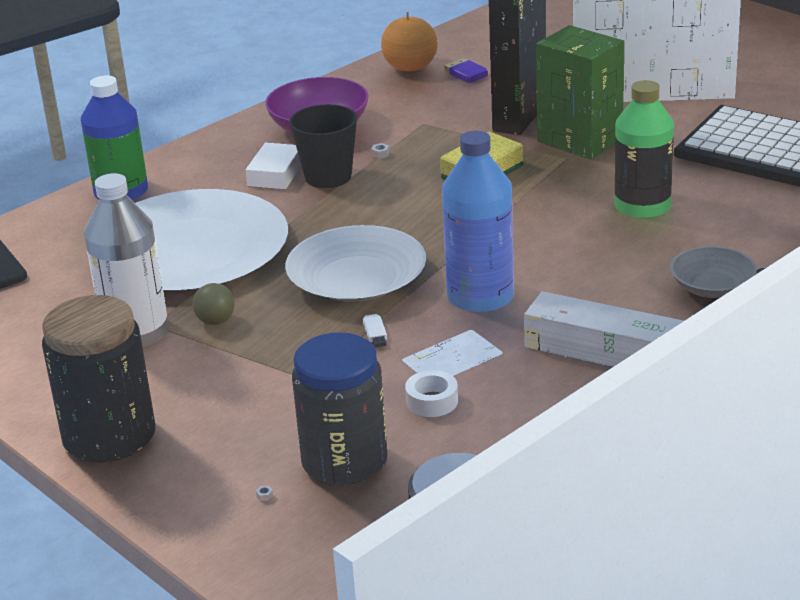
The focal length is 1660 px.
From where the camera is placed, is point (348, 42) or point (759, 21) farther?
point (348, 42)

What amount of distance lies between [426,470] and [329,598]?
147 mm

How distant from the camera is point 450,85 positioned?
7.069ft

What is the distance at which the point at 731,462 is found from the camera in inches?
57.02

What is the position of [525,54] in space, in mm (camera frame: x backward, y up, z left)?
(-1986, 294, -150)

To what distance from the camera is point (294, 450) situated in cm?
151.9

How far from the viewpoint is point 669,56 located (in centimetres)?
204.9

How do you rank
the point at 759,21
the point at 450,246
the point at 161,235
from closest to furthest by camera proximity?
1. the point at 450,246
2. the point at 161,235
3. the point at 759,21

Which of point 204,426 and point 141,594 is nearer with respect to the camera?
point 204,426

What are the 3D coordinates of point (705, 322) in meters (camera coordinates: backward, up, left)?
(-1.343, -0.018, -0.247)

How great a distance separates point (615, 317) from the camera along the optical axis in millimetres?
1602

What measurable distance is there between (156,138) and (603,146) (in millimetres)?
1741

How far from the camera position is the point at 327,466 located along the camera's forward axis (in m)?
1.457

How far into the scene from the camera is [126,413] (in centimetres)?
149.6

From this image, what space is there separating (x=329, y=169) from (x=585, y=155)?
1.001 feet

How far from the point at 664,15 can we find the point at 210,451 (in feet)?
2.796

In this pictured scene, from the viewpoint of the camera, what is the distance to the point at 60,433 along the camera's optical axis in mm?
1528
